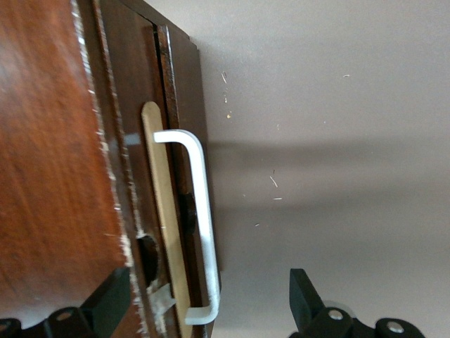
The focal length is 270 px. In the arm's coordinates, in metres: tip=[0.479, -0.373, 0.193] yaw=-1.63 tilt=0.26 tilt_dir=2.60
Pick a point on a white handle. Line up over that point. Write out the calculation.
White handle: pixel (197, 316)
Going straight down, the gripper lands at: (237, 171)
Gap right in the picture: about -0.019 m
Gap up in the picture: about -0.067 m
Picture right, in the arm's axes = (cos(yaw), sin(yaw)) = (cos(-1.63), sin(-1.63)) = (-0.059, -0.998)
Picture up, in the arm's axes = (-sin(yaw), cos(yaw)) = (0.998, -0.059)
Move = gap right * picture right + gap up * picture up = -0.019 * (-0.059, -0.998) + (-0.067) * (0.998, -0.059) = (-0.066, 0.023) m
Goal = tip + move = (0.479, -0.373) + (-0.066, 0.023) = (0.413, -0.350) m
Length of the move = sqrt((-0.066)^2 + 0.023^2) = 0.070 m
Lined up before moving (within 0.02 m)? 0.070 >= 0.02, so no
